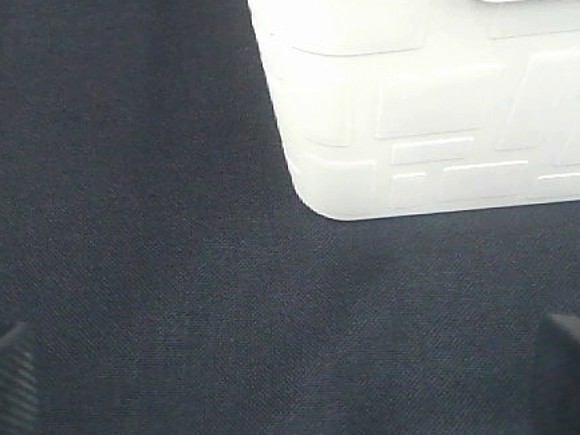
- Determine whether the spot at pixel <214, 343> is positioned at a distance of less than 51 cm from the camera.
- yes
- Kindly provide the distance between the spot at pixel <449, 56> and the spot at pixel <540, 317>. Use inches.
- 6.2 in
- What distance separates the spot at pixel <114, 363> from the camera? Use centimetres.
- 34.6 cm
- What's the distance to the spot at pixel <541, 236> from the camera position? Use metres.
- 0.370 m
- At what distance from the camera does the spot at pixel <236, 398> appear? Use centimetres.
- 33.3 cm
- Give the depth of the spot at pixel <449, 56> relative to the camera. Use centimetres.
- 25.4 cm
